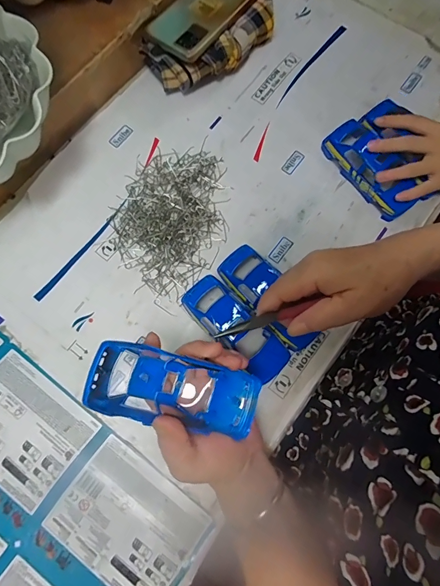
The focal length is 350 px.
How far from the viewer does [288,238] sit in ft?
1.38

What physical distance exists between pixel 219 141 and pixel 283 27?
7.88 inches

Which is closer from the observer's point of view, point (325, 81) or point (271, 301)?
point (271, 301)

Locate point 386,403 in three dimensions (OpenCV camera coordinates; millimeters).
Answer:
(122, 81, 259)

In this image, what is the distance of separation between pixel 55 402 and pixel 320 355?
290 mm

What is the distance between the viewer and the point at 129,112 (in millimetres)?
460

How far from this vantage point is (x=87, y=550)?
1.127 feet

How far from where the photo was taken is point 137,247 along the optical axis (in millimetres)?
417

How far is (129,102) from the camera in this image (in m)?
0.46

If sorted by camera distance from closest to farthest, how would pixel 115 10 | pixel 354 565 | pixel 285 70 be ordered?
pixel 354 565 → pixel 115 10 → pixel 285 70

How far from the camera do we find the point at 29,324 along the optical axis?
0.40 meters

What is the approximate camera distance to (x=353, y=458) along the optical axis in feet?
0.86

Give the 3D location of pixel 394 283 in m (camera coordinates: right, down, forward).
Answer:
(0.130, -0.007, 0.263)

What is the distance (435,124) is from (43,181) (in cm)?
46.2

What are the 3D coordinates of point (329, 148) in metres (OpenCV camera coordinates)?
(0.133, -0.175, 0.428)

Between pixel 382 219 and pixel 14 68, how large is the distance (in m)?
0.42

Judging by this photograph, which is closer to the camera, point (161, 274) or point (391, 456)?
point (391, 456)

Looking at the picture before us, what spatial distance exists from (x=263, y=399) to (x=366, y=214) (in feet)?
0.83

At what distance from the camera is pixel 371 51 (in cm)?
49.6

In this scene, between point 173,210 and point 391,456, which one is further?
point 173,210

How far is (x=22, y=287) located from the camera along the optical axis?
0.40m

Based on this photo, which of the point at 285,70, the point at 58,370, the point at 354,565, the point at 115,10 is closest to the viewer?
the point at 354,565

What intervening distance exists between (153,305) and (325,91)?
0.36 meters
